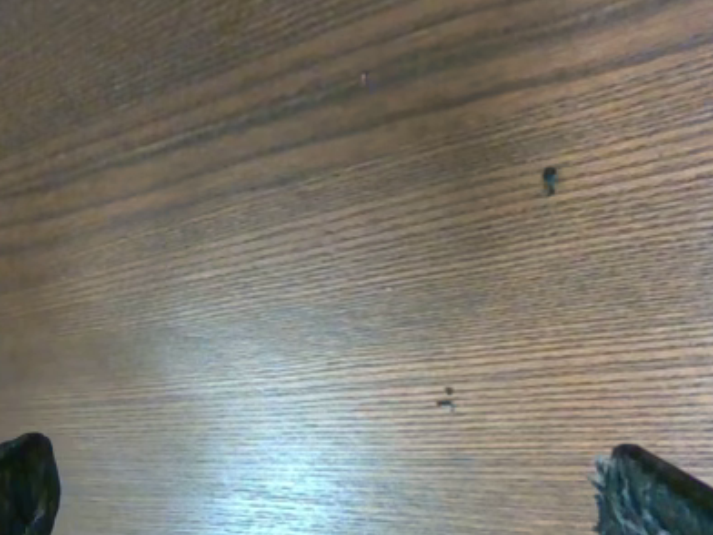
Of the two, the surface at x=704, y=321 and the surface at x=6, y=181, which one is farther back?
the surface at x=6, y=181
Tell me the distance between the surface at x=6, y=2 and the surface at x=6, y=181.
6.9 centimeters
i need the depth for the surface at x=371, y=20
15.6 centimeters
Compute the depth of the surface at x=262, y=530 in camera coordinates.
22.2 centimeters
